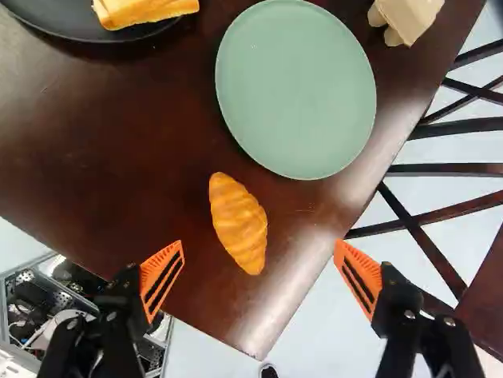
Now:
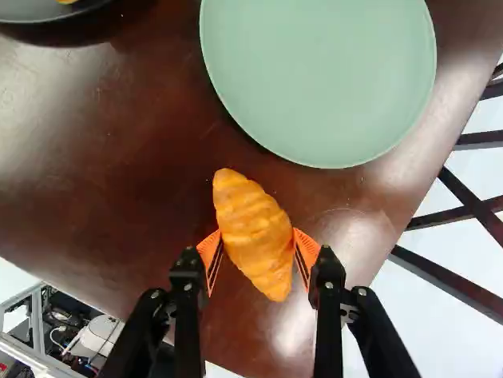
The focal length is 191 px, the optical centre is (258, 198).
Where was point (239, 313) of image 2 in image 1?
[222, 287]
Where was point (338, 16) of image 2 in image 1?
[312, 73]
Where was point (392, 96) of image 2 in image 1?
[345, 132]
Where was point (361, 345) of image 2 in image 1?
on the gripper
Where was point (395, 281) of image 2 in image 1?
hidden
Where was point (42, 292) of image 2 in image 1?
[6, 282]
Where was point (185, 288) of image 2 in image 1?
on the gripper
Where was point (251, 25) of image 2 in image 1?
[250, 71]
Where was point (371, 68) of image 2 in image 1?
[332, 111]
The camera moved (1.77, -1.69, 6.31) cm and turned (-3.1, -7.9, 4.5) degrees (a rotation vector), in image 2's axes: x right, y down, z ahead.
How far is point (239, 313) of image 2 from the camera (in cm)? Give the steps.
Same point in image 1: (222, 287)
Lens distortion: small
Corrected for the turn = (222, 287) rotated by (3.1, 7.9, -4.5) degrees = (256, 275)
Parallax in y = 275 - 313 = -38 px
Pixels from centre = 275 - 198 = 77 px
Depth = (focal length × move down - pixels from centre × move ahead) / parallax = (191 × (-1.69) - 77 × 6.31) / (-38) = (-322.79 - 485.87) / (-38) = -808.66 / (-38) = 21.3 cm
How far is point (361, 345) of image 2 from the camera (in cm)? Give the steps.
Same point in image 1: it moves with the camera, so can't triangulate
Depth by eye ≈ 10.9 cm
